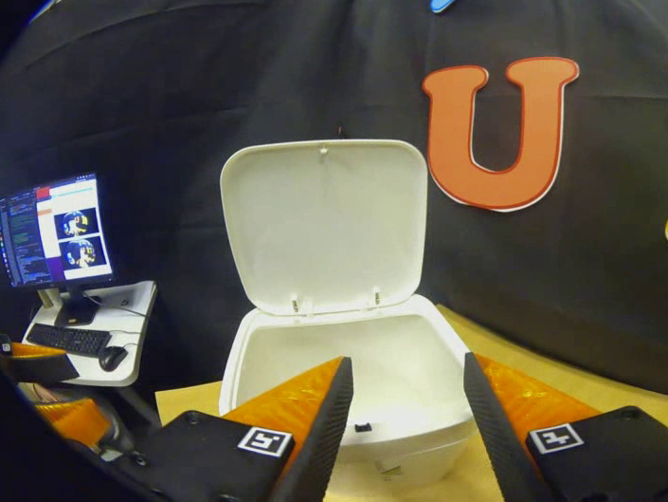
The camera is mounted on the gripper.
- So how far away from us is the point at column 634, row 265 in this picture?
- 25.6 centimeters
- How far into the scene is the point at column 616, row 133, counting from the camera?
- 23.6 centimeters
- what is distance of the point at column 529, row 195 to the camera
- 39.0 centimeters
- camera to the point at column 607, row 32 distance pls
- 17.6 centimeters
